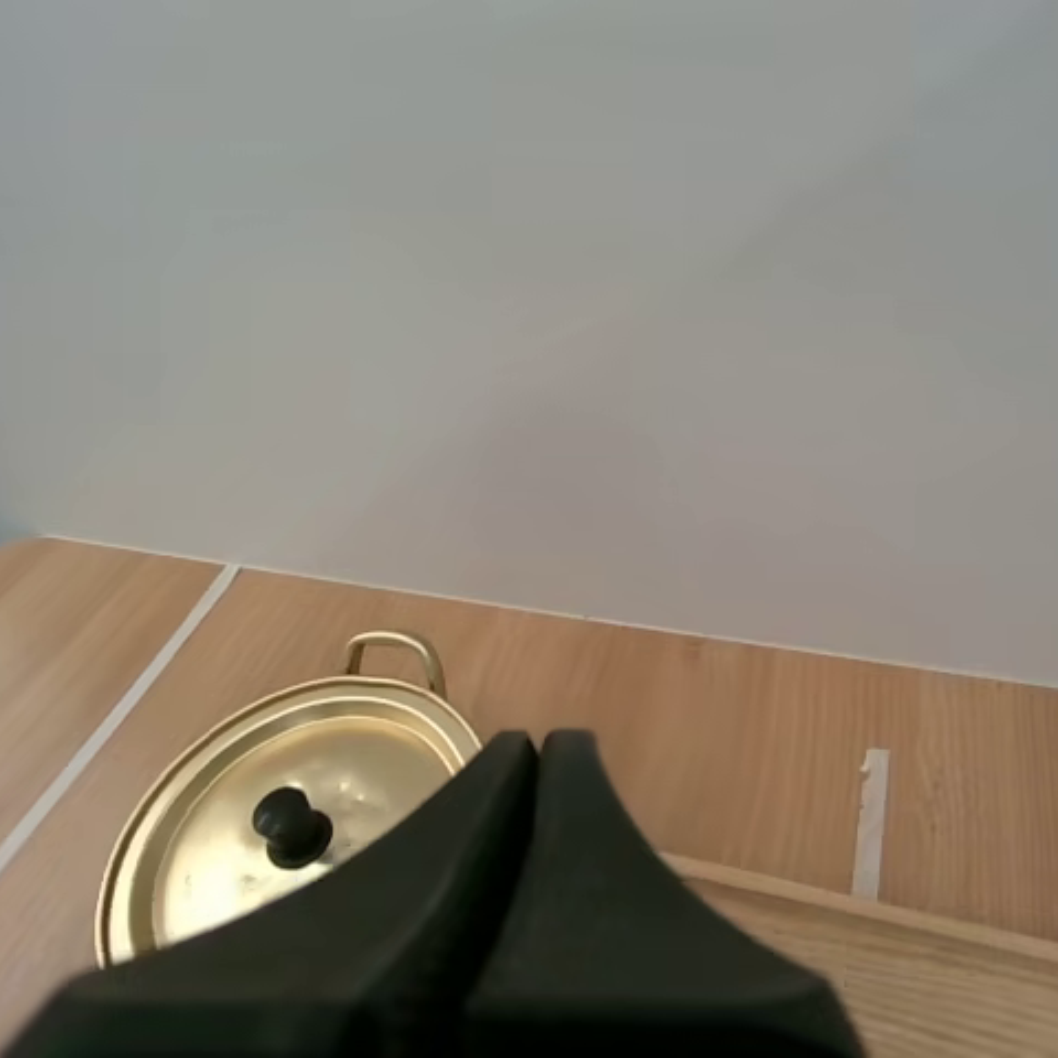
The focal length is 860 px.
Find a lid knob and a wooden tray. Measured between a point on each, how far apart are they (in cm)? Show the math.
Lid knob: pixel (296, 832), depth ≈ 34.7 cm
Wooden tray: pixel (929, 986), depth ≈ 35.9 cm
Gap in the image plane ≈ 27.2 cm
Depth gap = 35.9 - 34.7 = 1.2 cm
Total distance = √(gap in the image plane² + depth gap²) = √(27.2² + 1.2²) = 27.2 cm
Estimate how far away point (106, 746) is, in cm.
50.7
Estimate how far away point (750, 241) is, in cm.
33.6
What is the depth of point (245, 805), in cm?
38.4
